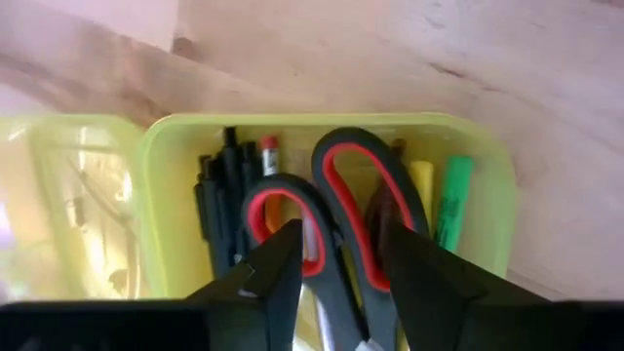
Can you see if the green marker is left of the fingertips?
A: No
B: Yes
Answer: A: No
For the next grasp on the yellow pen, shift left or shift right?
A: left
B: right
Answer: B: right
Estimate the sideways and vertical offset of the red-handled scissors from the gripper's line of sight. In inches, please.
Answer: left by 0.1 inches, up by 0.4 inches
Need depth of the yellow pen from the camera.
A: 4.8 inches
B: 7.1 inches
Answer: A: 4.8 inches
How far does the hand need to go straight ahead to be even with the red-handled scissors?
A: 4.7 inches
B: 1.2 inches
C: 0.6 inches
D: 2.4 inches
Answer: C: 0.6 inches
How far above or below the gripper's pointing line does the yellow pen sit in the in-hand camera? In inches, please.
Answer: up by 0.4 inches
